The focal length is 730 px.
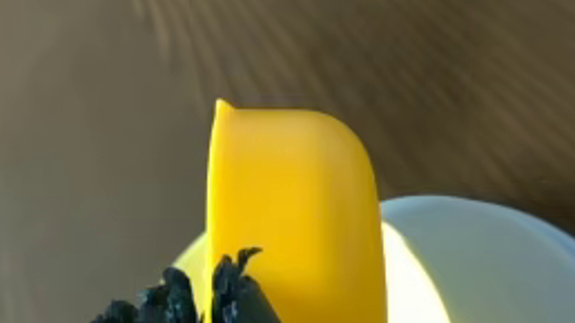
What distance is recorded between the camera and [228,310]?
0.087 metres

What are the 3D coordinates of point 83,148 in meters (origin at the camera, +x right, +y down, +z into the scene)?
(-0.137, -0.009, 0.475)

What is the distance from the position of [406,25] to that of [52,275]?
0.255 meters

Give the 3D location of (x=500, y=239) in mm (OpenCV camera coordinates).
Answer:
(65, 23, 239)

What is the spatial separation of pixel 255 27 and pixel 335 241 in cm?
31.1

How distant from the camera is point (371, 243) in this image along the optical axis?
5.04 inches

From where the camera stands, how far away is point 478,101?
0.313m

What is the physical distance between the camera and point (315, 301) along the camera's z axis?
0.395 feet

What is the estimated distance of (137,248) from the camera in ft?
1.313

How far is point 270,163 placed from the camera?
0.423ft

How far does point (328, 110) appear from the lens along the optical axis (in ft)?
1.179

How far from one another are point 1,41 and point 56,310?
0.322 meters

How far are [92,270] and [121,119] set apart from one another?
0.338 ft

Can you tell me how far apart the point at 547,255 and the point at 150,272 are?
0.217m

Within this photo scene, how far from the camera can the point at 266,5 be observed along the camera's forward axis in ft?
1.387

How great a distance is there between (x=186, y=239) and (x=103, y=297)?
0.206ft

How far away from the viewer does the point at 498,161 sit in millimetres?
296

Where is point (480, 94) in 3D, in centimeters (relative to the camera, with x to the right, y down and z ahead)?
(7.9, -2.9, 31.3)
